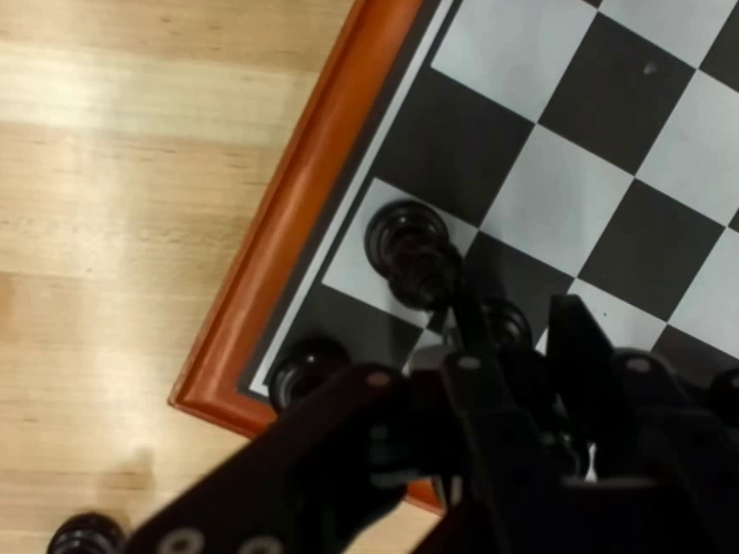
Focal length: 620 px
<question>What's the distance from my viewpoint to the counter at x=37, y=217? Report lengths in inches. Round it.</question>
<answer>Approx. 9 in</answer>
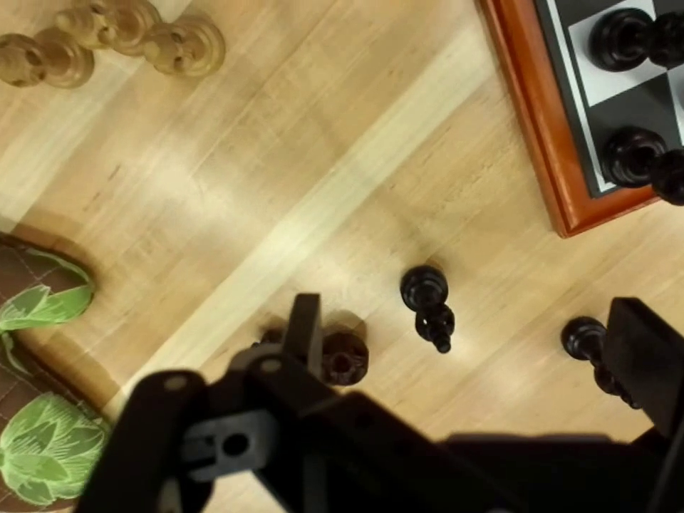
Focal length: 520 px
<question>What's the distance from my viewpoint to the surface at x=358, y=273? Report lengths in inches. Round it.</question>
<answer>Approx. 12 in</answer>
